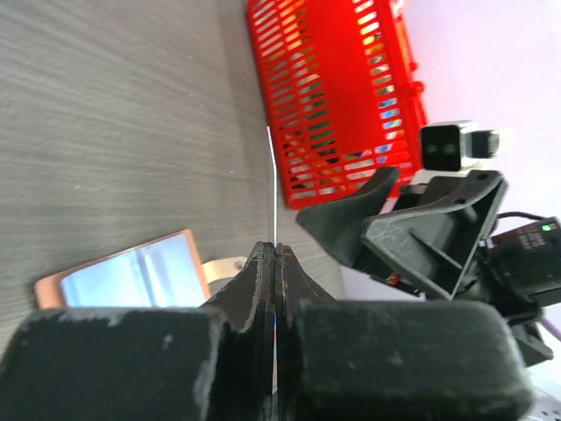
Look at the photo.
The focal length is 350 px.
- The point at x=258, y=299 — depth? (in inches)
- Roughly 3 in
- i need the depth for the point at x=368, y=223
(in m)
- Roughly 0.20 m
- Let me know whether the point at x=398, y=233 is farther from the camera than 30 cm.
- No
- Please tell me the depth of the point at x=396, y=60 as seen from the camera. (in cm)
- Roughly 46 cm
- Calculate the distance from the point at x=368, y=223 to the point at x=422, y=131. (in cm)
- Roughly 16 cm
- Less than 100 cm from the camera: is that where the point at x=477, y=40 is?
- Yes
